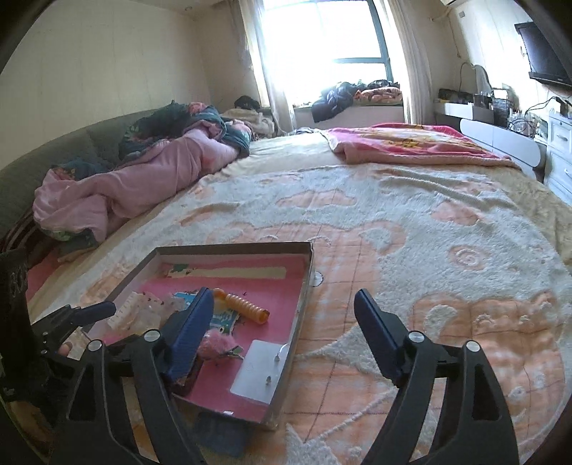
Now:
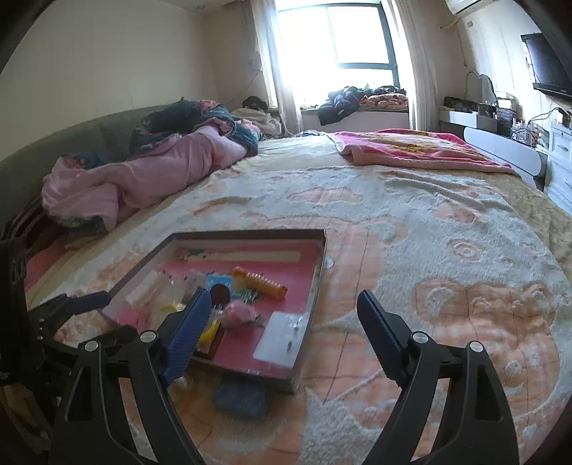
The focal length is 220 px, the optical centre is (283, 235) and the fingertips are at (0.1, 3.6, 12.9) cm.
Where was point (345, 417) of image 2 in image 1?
[326, 458]
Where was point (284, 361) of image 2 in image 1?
[262, 397]
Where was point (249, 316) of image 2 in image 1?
[226, 347]
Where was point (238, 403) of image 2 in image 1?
[214, 441]
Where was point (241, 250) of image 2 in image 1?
[225, 265]
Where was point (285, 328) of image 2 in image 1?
[264, 360]
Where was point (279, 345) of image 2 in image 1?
[257, 380]
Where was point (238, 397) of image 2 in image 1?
[214, 434]
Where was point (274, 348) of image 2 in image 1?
[252, 383]
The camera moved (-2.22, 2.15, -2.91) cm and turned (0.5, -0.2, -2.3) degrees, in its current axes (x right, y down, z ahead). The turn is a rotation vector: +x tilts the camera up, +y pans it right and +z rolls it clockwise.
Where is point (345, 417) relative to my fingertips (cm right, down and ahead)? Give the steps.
Same point in image 1: (326, 458)
Lens distortion: too large to triangulate
Depth by eye: about 12.0 cm
Right of the camera: about 4.7 cm
Down from the camera: about 14.0 cm
Offset = (right, down, depth) - fingertips = (4.7, 14.0, 12.0) - (0.1, 3.6, 12.9) = (4.6, 10.4, -0.9) cm
Between the fingers? no
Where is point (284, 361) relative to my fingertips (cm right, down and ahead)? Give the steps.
Same point in image 1: (262, 397)
Lens distortion: too large to triangulate
Depth by eye: about 16.8 cm
Right of the camera: about 0.1 cm
Down from the camera: about 10.9 cm
Offset = (right, down, depth) - fingertips = (0.1, 10.9, 16.8) - (0.1, 3.6, 12.9) = (0.0, 7.3, 3.9) cm
Between the fingers? no
